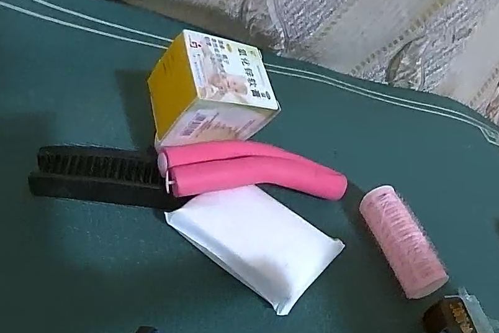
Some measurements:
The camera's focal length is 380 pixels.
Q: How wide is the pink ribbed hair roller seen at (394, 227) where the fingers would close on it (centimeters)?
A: Something like 2.7 centimeters.
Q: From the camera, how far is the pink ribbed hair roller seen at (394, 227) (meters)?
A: 0.222 meters.
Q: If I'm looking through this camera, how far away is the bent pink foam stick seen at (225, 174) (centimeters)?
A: Depth: 19.1 centimeters.
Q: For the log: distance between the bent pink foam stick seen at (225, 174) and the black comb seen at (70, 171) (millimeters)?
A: Around 84 millimeters.
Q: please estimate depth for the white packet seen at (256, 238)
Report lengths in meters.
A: Somewhere near 0.186 meters.
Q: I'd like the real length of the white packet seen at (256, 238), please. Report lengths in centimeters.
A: It's about 6.9 centimeters long.
